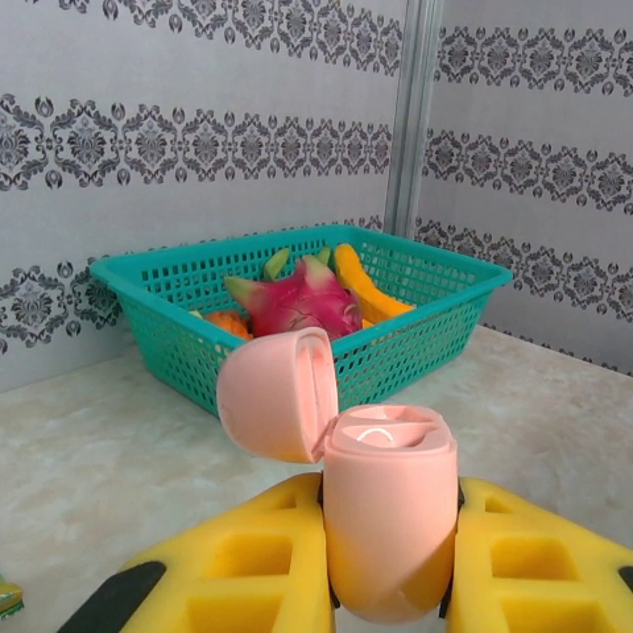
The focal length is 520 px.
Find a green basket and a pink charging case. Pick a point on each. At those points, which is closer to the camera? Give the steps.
Green basket: pixel (172, 282), depth ≈ 50.8 cm
Pink charging case: pixel (391, 454), depth ≈ 6.9 cm
Comparison: 6.9 < 50.8
Closer to the camera: pink charging case
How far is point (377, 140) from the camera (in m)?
0.749
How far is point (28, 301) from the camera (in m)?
0.434
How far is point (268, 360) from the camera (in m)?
0.079
